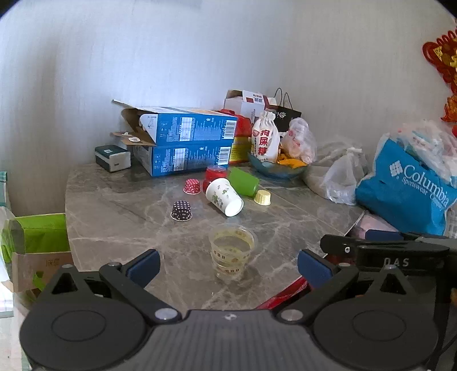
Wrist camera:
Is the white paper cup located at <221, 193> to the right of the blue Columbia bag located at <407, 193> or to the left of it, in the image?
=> Left.
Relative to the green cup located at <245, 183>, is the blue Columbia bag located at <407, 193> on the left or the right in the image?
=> Right.
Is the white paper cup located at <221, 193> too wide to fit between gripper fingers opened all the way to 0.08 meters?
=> No.
